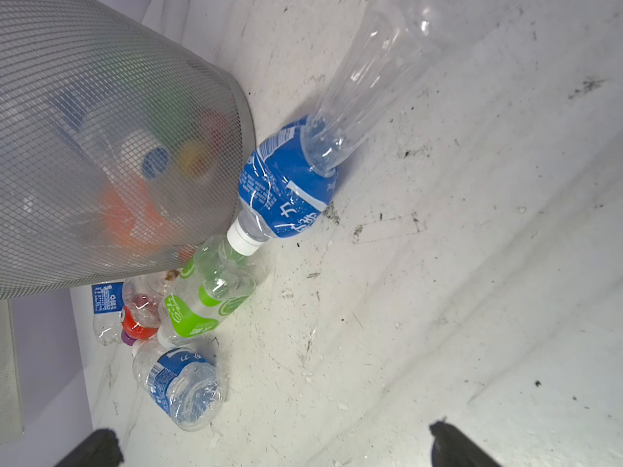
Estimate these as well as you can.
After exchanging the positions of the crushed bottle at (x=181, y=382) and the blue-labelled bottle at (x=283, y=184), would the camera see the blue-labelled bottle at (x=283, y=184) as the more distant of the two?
Yes
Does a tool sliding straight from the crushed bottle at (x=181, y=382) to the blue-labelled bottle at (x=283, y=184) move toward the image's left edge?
No
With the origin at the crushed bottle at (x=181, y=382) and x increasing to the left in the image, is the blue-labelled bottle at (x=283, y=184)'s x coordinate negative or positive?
Negative
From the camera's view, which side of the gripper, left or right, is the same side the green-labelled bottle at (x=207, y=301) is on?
Left
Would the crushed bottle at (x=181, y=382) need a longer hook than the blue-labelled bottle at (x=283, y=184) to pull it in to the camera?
Yes
